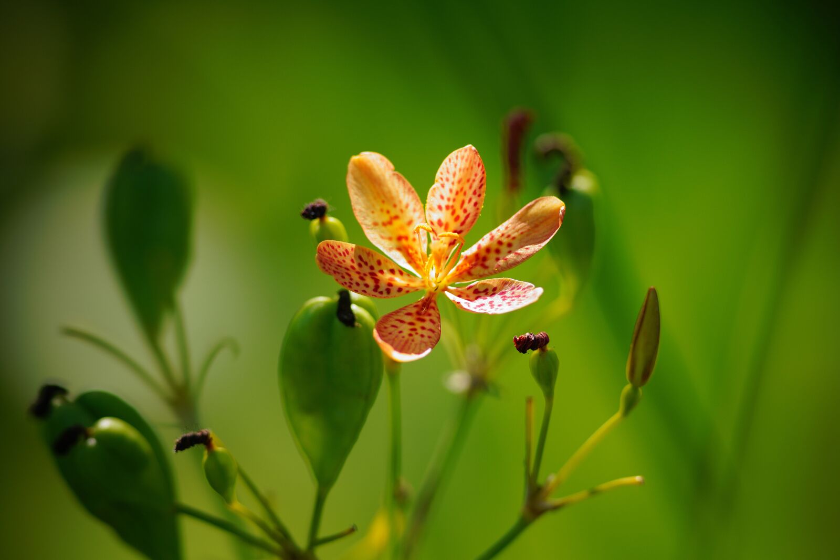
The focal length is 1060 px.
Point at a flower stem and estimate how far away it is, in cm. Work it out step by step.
Location: (118, 357)
Edges: (65, 327), (170, 399)
Apparent span = sqrt((170 - 65)^2 + (399 - 327)^2) = 127 px
Physical span ≈ 2.9 cm
Distance = focal length * physical span / apparent span = 1060 * 2.9 / 127 = 24.2 cm
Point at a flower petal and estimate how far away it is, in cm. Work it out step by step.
Location: (386, 208)
Edges: (359, 154), (419, 272)
Apparent span = sqrt((419 - 359)^2 + (272 - 154)^2) = 132 px
Physical span ≈ 2.5 cm
Distance = focal length * physical span / apparent span = 1060 * 2.5 / 132 = 20.1 cm
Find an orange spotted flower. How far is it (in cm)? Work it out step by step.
Location: (433, 247)
Edges: (317, 255), (556, 232)
Apparent span = sqrt((556 - 317)^2 + (255 - 232)^2) = 240 px
Physical span ≈ 4.5 cm
Distance = focal length * physical span / apparent span = 1060 * 4.5 / 240 = 19.9 cm
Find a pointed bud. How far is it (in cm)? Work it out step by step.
Location: (644, 341)
Edges: (637, 386), (653, 287)
Apparent span = sqrt((653 - 637)^2 + (386 - 287)^2) = 100 px
Physical span ≈ 1.8 cm
Distance = focal length * physical span / apparent span = 1060 * 1.8 / 100 = 19.1 cm
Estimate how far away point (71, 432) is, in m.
0.190
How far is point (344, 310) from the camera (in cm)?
18.6
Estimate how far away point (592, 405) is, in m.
0.327
